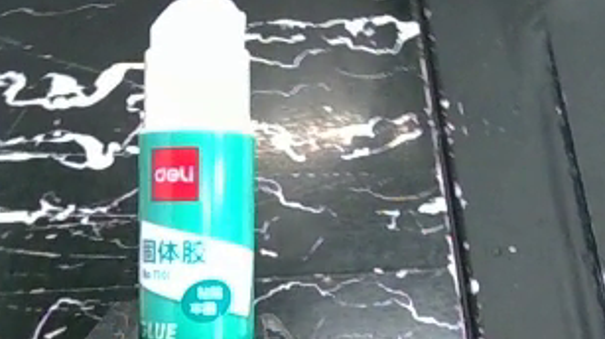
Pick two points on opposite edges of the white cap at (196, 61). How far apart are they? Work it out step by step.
True size ≈ 1.7 cm
Endpoints: (146, 61), (249, 61)
Apparent size = 249 − 146 = 103 px
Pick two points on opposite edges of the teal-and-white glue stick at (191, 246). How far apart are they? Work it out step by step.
True size ≈ 1.8 cm
Endpoints: (140, 246), (253, 246)
Apparent size = 253 − 140 = 113 px
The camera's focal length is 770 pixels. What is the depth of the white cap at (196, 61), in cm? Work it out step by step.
Distance from the camera = focal length × true size / apparent size = 770 × 1.7 / 103 = 12.7 cm
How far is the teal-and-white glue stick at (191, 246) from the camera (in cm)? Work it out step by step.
Distance from the camera = focal length × true size / apparent size = 770 × 1.8 / 113 = 12.3 cm
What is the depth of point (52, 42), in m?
0.445
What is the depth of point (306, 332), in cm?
37.2
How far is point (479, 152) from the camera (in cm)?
39.1
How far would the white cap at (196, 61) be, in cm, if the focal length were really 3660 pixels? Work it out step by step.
Distance from the camera = focal length × true size / apparent size = 3660 × 1.7 / 103 = 60.4 cm
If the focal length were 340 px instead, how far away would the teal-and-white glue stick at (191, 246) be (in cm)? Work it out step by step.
Distance from the camera = focal length × true size / apparent size = 340 × 1.8 / 113 = 5.4 cm
